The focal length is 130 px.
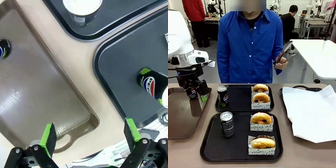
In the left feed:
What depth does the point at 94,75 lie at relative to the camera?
0.291m

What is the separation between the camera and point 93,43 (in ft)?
0.879

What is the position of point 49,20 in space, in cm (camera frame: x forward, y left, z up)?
(24.9, 7.5, 13.9)

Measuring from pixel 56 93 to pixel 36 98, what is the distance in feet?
0.185

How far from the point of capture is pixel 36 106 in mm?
312

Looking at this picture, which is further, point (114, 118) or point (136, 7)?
point (114, 118)

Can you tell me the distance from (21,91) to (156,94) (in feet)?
1.003

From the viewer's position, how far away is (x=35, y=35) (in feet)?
0.841

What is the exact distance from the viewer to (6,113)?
1.052ft

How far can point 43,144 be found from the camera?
97mm

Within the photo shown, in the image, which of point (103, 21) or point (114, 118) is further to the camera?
point (114, 118)

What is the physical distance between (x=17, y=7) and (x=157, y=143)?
34.5cm

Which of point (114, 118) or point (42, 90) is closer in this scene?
point (42, 90)

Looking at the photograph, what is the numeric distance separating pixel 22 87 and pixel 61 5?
0.216 meters

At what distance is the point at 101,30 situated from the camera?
0.258 metres

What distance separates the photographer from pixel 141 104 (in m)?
0.317

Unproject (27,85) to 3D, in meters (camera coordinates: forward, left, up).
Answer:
(0.293, 0.140, -0.004)

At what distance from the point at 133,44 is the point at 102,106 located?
17.0 centimetres

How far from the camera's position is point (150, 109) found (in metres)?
0.324

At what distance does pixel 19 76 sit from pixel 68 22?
0.173 metres

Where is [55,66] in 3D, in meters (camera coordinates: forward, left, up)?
(0.280, 0.065, 0.040)
